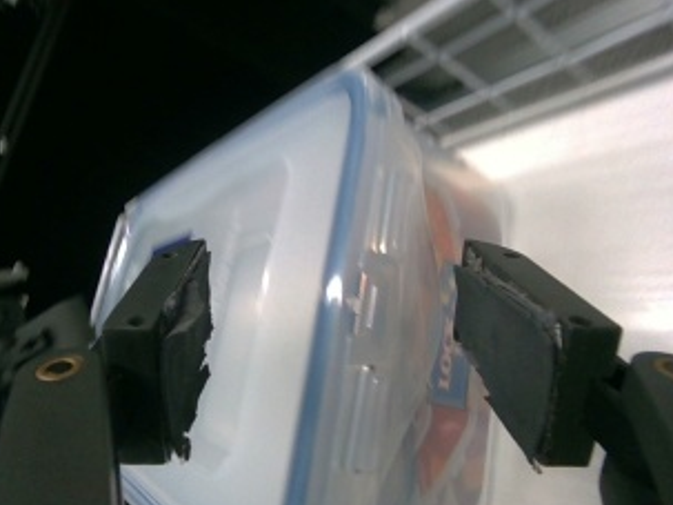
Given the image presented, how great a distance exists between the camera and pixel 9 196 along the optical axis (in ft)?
3.125

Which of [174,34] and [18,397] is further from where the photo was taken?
[174,34]

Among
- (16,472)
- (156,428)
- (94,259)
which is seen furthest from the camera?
(94,259)

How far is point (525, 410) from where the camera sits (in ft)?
0.262

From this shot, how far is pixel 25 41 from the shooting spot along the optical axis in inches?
39.06

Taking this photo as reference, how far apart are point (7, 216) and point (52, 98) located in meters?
0.281

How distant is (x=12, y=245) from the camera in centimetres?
95.0

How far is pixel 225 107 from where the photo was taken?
131.9cm

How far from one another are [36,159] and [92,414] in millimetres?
1142

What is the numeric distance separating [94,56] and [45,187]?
0.335 metres

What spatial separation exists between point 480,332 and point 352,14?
126.5 cm

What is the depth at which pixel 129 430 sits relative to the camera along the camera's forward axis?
73 millimetres

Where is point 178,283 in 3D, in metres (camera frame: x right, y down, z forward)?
(-0.028, 0.006, 0.083)

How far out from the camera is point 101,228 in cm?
107.4

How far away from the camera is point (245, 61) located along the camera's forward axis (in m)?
1.365

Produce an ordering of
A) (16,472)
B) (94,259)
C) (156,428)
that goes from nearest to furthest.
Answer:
1. (16,472)
2. (156,428)
3. (94,259)

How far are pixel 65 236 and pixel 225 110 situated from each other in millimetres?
552

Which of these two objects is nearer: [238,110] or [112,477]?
[112,477]

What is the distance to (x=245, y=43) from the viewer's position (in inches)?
53.67

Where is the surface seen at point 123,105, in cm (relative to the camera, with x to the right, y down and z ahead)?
(-51.7, -35.6, 112.2)

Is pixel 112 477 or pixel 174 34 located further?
pixel 174 34

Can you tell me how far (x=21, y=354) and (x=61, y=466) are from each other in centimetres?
20.7

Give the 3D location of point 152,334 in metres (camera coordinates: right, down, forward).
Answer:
(-0.027, 0.012, 0.070)
